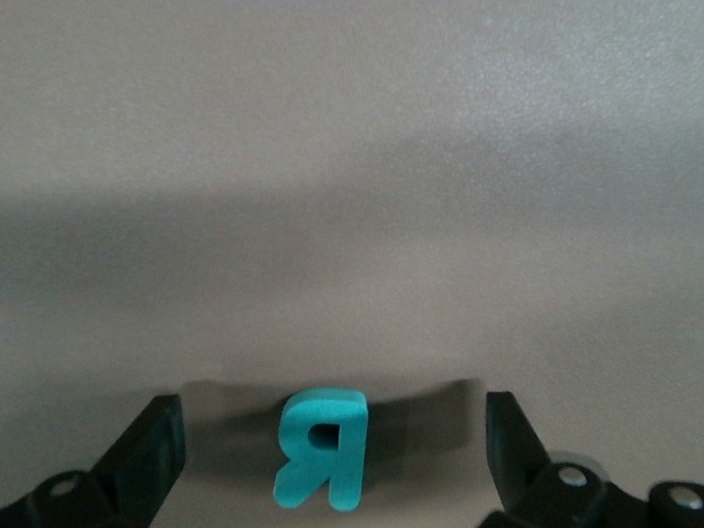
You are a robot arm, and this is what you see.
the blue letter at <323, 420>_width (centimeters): 2.4
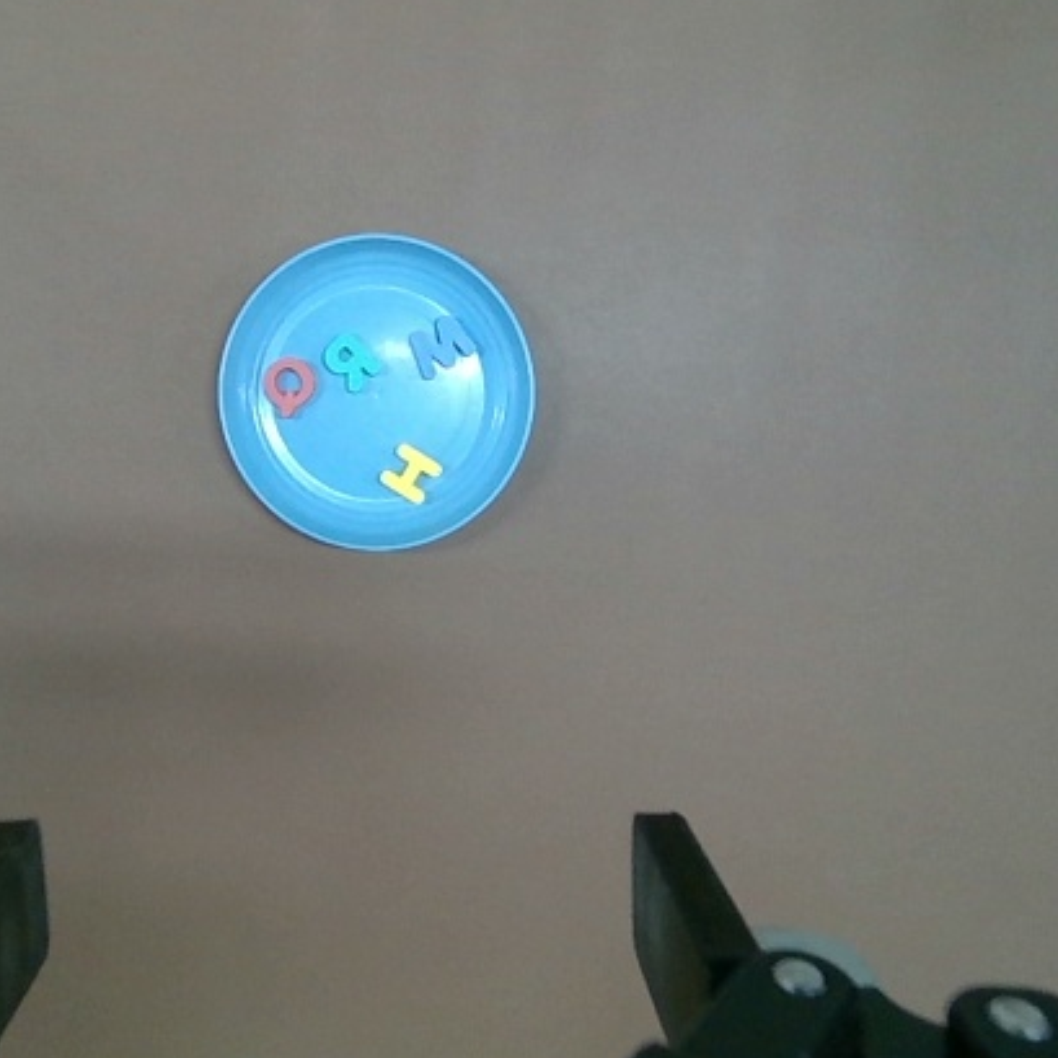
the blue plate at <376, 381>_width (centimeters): 19.7
